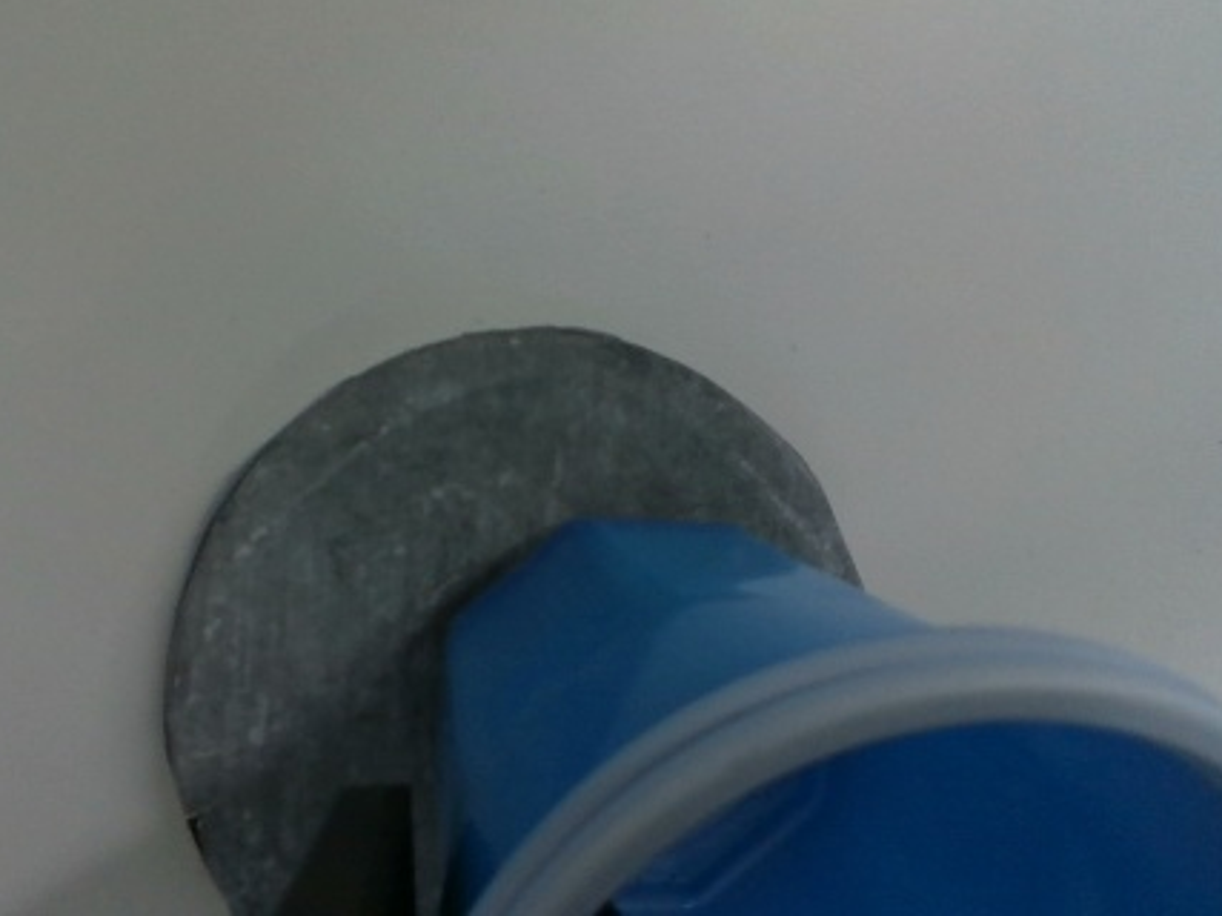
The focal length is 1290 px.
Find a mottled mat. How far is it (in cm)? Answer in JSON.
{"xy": [416, 545], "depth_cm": 15.4}
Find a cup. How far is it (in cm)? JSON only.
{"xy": [756, 719], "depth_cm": 15.4}
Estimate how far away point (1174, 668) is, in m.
0.170
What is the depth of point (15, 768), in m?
0.151
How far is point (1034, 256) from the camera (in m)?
0.158
